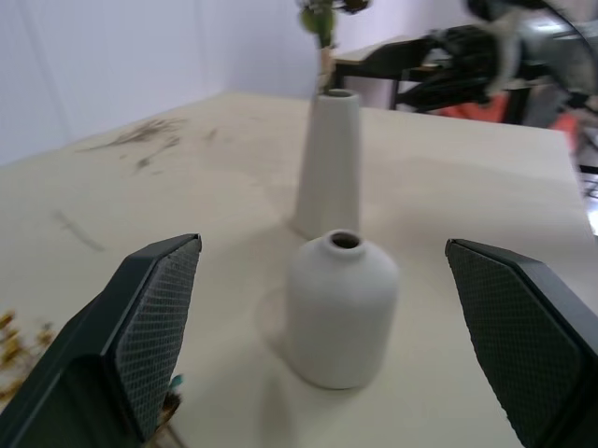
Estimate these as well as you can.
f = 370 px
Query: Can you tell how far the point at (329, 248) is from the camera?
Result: Approximately 0.209 meters.
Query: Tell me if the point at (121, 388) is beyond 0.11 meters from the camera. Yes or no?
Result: No.
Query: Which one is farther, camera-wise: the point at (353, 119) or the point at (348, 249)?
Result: The point at (353, 119).
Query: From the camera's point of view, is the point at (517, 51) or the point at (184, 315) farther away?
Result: The point at (517, 51).
